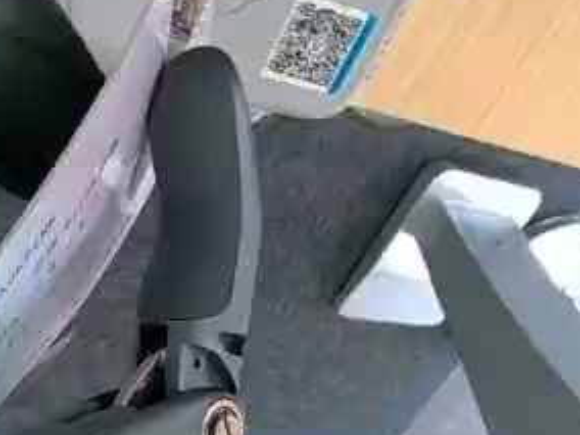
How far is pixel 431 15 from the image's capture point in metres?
0.271

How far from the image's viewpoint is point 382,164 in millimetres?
1405

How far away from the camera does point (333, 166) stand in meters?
1.362

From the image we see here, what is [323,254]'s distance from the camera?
58.12 inches

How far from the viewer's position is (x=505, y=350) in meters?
1.329

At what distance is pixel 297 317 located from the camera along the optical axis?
1545 millimetres

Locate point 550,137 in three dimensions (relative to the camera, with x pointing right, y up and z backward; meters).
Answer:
(0.091, 0.028, -0.334)

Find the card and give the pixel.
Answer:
[72, 192]

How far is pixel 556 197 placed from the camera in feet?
5.503

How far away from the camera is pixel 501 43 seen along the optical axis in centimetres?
29.2

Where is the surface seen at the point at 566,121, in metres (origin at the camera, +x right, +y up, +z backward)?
(0.096, 0.034, -0.332)
